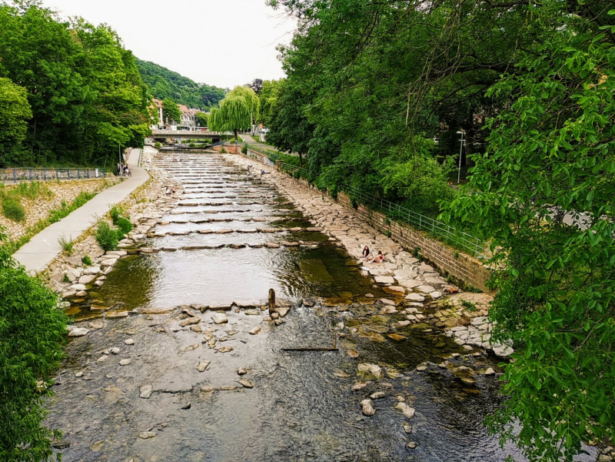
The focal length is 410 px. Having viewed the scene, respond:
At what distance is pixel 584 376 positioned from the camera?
4000 millimetres

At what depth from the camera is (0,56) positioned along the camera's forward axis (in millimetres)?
24391

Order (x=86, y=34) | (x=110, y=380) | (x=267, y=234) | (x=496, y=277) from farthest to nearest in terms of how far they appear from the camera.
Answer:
1. (x=86, y=34)
2. (x=267, y=234)
3. (x=110, y=380)
4. (x=496, y=277)

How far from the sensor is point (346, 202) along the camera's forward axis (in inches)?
1094

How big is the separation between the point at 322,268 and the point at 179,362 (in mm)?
8017

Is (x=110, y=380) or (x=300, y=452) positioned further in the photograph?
(x=110, y=380)

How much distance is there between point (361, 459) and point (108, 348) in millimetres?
7029

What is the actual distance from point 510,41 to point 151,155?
2665 inches

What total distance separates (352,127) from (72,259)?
509 inches

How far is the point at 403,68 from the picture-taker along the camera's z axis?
1051 centimetres

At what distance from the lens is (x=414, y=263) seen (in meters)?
16.8

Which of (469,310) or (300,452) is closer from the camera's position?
(300,452)

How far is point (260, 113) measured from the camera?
79312 mm

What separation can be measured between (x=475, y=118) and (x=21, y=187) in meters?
29.5

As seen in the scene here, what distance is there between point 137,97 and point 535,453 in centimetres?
3803

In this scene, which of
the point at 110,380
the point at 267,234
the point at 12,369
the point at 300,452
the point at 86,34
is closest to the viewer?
the point at 12,369

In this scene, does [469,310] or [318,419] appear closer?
[318,419]

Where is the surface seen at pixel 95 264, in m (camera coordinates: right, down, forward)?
(-8.51, 1.34, 16.55)

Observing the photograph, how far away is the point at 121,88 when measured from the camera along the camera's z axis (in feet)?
107

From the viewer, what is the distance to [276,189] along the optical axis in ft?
127

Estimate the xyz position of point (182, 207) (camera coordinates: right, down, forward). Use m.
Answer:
(-8.87, -1.66, 29.23)

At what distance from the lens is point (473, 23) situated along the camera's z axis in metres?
8.68

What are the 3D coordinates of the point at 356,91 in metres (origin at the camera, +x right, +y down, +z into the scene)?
(1.55, -4.43, 13.06)
